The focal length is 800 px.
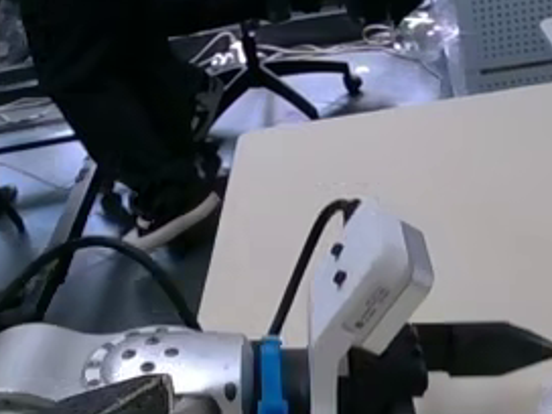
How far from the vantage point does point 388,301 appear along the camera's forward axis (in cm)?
26.3

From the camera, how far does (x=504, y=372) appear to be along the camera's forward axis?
1.143 feet

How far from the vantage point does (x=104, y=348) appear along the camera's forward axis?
328mm

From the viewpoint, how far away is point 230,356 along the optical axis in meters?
0.31

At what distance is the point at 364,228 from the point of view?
0.897 ft

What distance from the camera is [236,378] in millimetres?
305

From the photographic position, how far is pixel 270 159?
69.6 centimetres

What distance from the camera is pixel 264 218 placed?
23.92 inches
